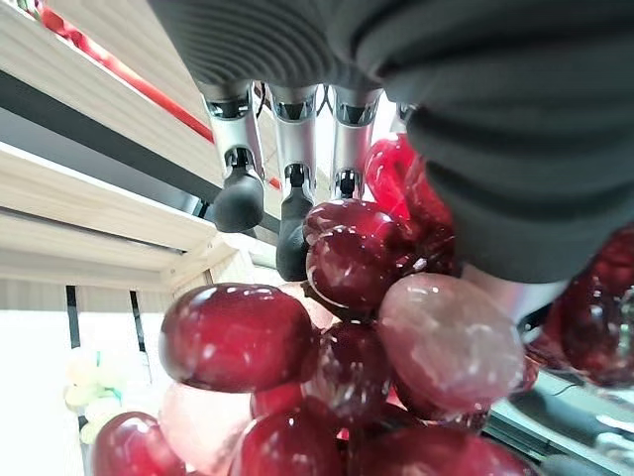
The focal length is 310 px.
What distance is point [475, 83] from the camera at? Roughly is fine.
5 cm
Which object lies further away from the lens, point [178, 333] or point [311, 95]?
point [311, 95]
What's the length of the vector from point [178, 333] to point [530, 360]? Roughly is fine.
9 cm
